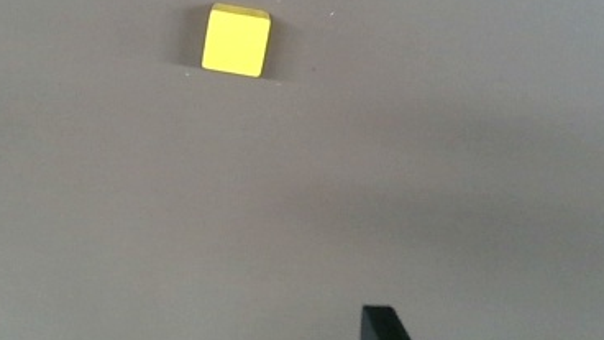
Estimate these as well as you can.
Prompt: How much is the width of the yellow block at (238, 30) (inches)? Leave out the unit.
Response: 1.9

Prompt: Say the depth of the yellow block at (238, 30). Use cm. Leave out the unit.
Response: 51.3

